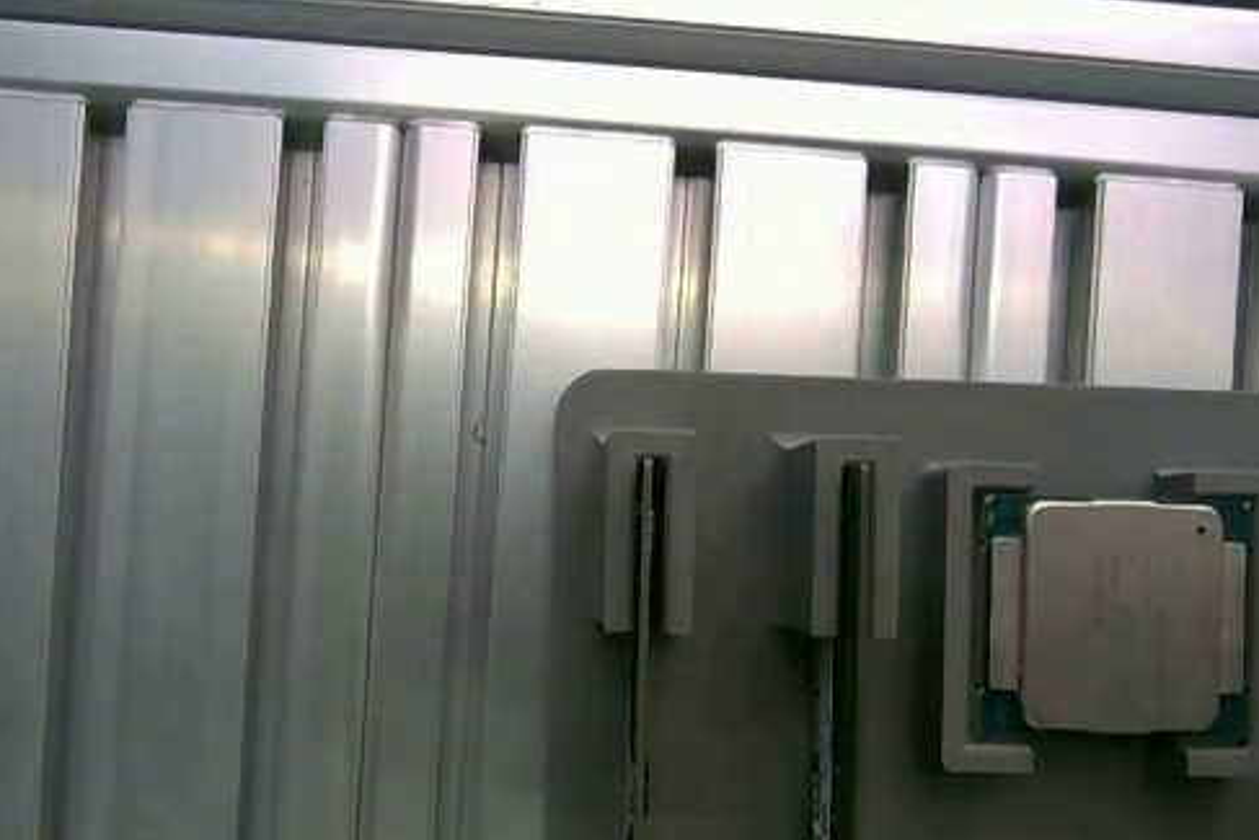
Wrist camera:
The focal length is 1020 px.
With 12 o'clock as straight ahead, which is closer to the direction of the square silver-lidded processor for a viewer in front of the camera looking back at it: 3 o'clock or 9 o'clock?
9 o'clock

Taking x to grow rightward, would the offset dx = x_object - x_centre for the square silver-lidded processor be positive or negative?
Positive

